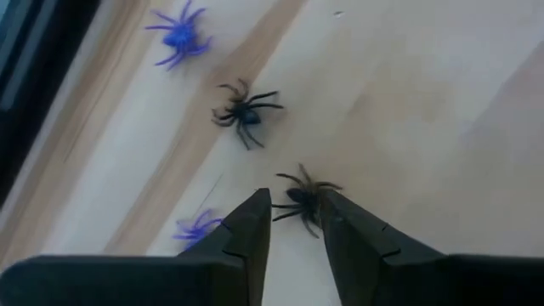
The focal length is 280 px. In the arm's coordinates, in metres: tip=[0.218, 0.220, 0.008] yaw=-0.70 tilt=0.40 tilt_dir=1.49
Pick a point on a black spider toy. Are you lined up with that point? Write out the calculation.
Black spider toy: pixel (303, 198)
Where the gripper would land: (305, 196)
Error right in the image ≈ -0.002 m
Error up in the image ≈ -0.001 m
Image right, in the arm's axes = (cos(yaw), sin(yaw)) = (cos(-0.70), sin(-0.70)) = (0.765, -0.644)
Image up, in the arm's axes = (-sin(yaw), cos(yaw)) = (0.644, 0.765)
Move = error right × image right + error up × image up = -0.002 × (0.765, -0.644) + (-0.001) × (0.644, 0.765) = (-0.002, 0.001) m
Goal = tip + move = (0.218, 0.220) + (-0.002, 0.001) = (0.216, 0.221) m
Length of the move = √((-0.002)² + 0.001²) = 0.002 m
Lined up (within 0.02 m)? 0.002 < 0.02, so yes
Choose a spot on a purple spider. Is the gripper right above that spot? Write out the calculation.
Purple spider: pixel (178, 36)
Where the gripper would land: (305, 196)
Error right in the image ≈ -0.062 m
Error up in the image ≈ 0.077 m
Image right, in the arm's axes = (cos(yaw), sin(yaw)) = (cos(-0.70), sin(-0.70)) = (0.765, -0.644)
Image up, in the arm's axes = (-sin(yaw), cos(yaw)) = (0.644, 0.765)
Move = error right × image right + error up × image up = -0.062 × (0.765, -0.644) + 0.077 × (0.644, 0.765) = (0.002, 0.099) m
Goal = tip + move = (0.218, 0.220) + (0.002, 0.099) = (0.220, 0.319) m
Length of the move = √(0.002² + 0.099²) = 0.099 m
Lined up (within 0.02 m)? 0.099 ≥ 0.02, so no
